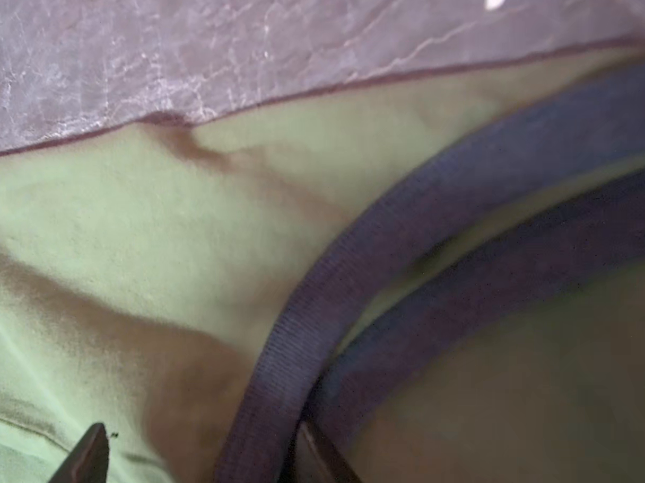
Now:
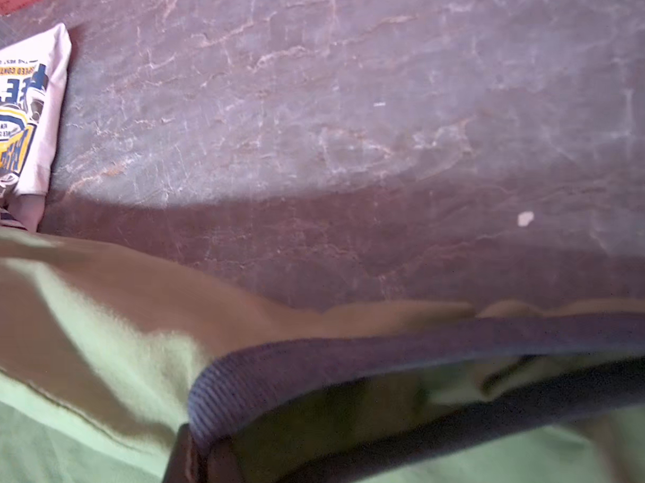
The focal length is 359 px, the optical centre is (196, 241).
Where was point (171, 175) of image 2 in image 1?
[12, 56]
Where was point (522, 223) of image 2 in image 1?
[493, 3]
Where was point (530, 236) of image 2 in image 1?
[507, 24]
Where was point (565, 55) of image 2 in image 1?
out of view
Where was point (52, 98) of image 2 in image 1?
out of view
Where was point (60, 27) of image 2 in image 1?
out of view
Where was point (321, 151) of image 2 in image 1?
out of view
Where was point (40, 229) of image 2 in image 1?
out of view
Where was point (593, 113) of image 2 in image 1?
out of view
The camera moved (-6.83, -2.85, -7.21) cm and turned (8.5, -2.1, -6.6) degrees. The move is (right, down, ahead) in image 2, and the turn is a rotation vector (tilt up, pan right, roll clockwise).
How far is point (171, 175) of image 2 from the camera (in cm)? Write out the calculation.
In image 1: (12, 56)
Lens distortion: small, but non-square pixels can throw off triangulation
Estimated depth ~ 30.0 cm
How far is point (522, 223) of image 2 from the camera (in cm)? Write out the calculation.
In image 1: (493, 3)
Lens distortion: small, but non-square pixels can throw off triangulation
Estimated depth ~ 17.5 cm
